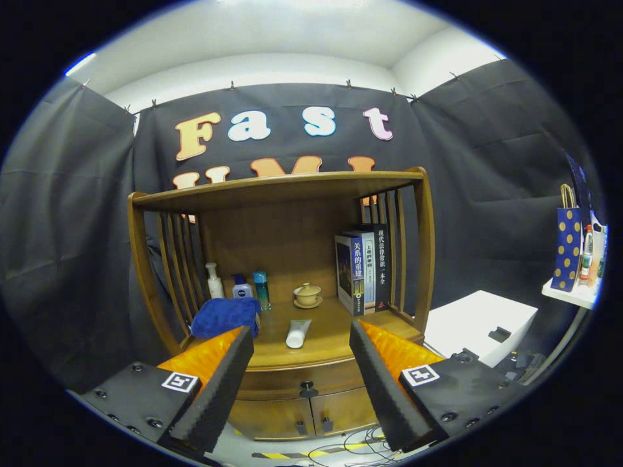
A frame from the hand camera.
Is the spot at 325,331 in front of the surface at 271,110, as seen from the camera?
yes
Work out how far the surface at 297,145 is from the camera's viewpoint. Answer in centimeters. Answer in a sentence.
The surface at 297,145 sits about 120.6 centimeters away.
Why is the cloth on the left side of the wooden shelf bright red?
The cloth on the left side of the shelf is blue, not red.
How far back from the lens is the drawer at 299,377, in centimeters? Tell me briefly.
Roughly 35.3 centimeters.
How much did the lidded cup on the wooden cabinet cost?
Can't tell from the photo
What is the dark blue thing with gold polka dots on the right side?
A paper gift bag
